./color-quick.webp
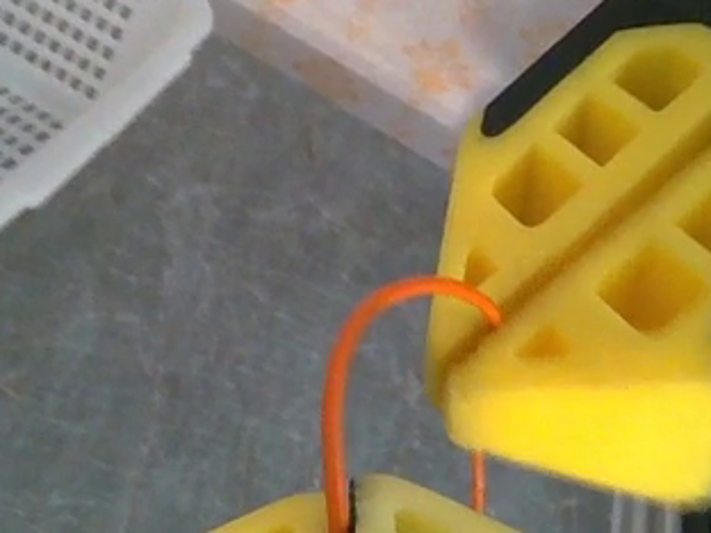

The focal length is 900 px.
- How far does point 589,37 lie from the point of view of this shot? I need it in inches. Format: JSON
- {"answer_in": 5.2}
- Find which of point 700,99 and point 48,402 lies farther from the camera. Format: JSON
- {"answer": "point 48,402"}
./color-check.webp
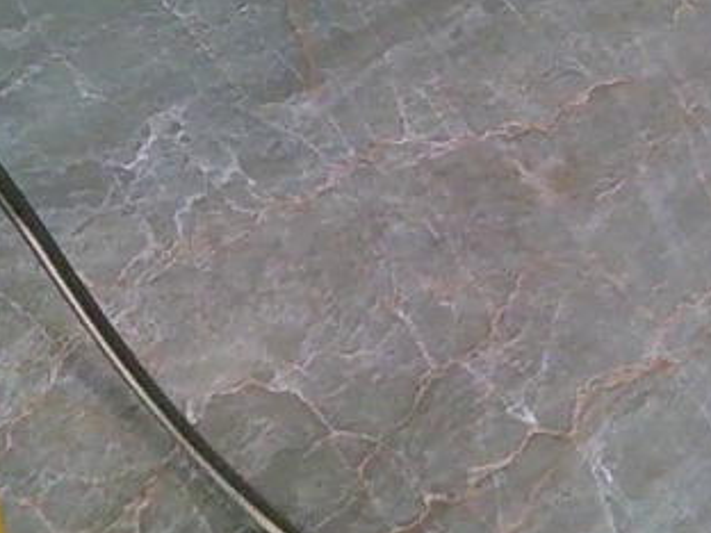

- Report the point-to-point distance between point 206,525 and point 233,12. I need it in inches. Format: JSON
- {"answer_in": 3.5}
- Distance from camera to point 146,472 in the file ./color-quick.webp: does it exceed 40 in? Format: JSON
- {"answer": false}
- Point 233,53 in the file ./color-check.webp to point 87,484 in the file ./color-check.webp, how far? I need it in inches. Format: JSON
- {"answer_in": 3.1}
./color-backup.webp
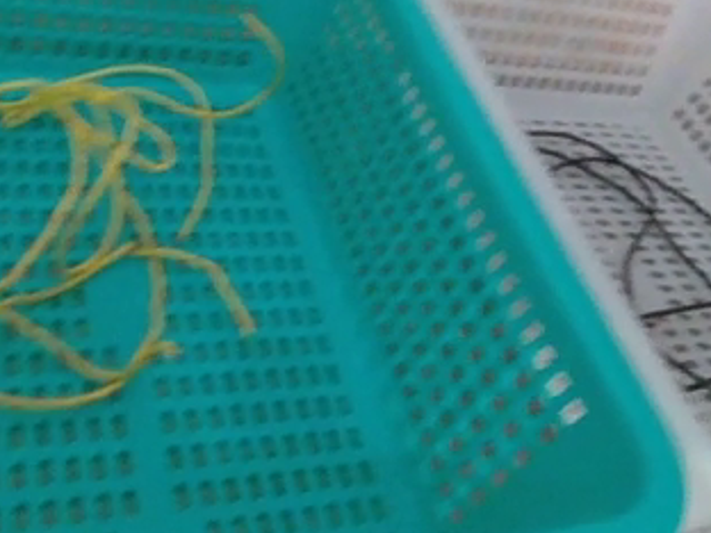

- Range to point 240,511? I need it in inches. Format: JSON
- {"answer_in": 12.8}
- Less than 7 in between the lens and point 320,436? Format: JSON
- {"answer": false}
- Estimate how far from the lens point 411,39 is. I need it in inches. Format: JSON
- {"answer_in": 15.2}
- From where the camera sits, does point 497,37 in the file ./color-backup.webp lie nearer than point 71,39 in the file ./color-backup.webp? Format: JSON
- {"answer": false}
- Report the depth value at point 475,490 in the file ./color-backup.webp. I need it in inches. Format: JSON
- {"answer_in": 12.8}
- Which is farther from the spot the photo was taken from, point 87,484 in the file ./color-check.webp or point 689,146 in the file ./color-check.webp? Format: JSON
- {"answer": "point 689,146 in the file ./color-check.webp"}
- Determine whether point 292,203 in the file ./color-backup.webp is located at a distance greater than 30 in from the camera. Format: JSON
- {"answer": false}
